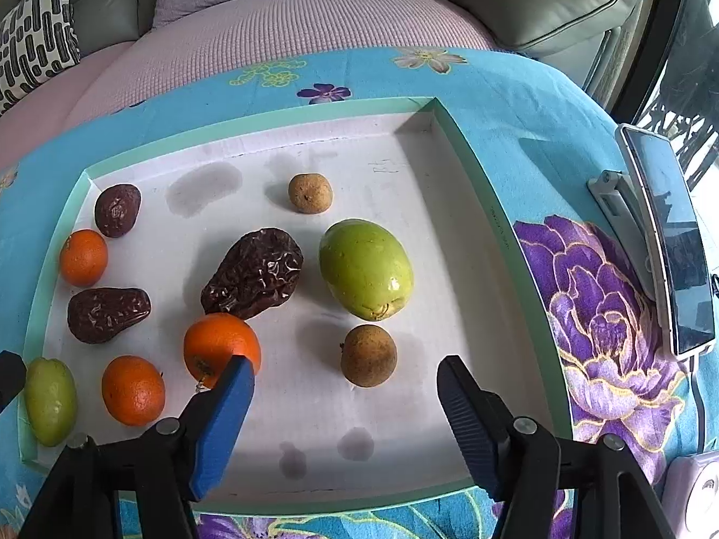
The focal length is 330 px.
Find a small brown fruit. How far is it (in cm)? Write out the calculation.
Location: (370, 356)
Edge pixels: (342, 355), (396, 355)
Apparent size = 396 − 342 = 54 px
Real size ≈ 2.3 cm
Depth = focal length × real size / apparent size = 330 × 2.3 / 54 = 14.1 cm
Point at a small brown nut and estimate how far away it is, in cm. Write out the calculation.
Location: (310, 193)
Edge pixels: (288, 193), (332, 193)
Apparent size = 332 − 288 = 44 px
Real size ≈ 2.5 cm
Depth = focal length × real size / apparent size = 330 × 2.5 / 44 = 18.8 cm
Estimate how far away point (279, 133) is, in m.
0.218
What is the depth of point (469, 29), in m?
0.358
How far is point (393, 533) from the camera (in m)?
0.112
